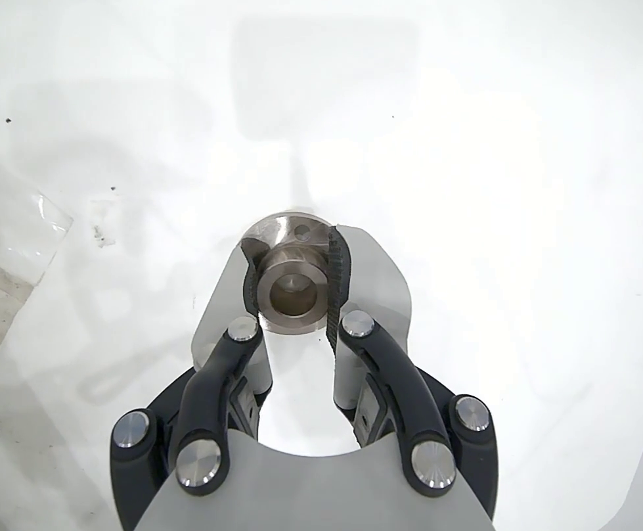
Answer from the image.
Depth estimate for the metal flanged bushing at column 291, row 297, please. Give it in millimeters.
123
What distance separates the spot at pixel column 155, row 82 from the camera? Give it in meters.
0.111
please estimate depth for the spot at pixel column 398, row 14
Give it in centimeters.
10.8
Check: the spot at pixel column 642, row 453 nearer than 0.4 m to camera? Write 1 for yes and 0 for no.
1
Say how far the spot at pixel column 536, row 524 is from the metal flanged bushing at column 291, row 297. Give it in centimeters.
28.9
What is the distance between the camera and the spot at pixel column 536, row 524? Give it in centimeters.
23.8
